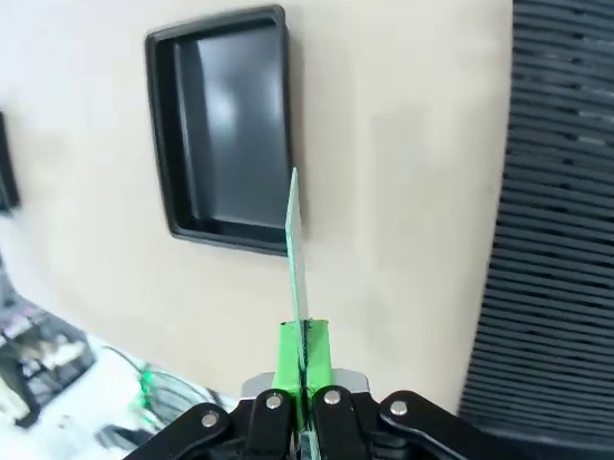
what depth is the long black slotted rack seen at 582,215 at 21.8 centimetres.
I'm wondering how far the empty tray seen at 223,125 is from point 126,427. 82.1 centimetres.
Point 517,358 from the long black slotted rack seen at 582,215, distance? 12.3 centimetres.
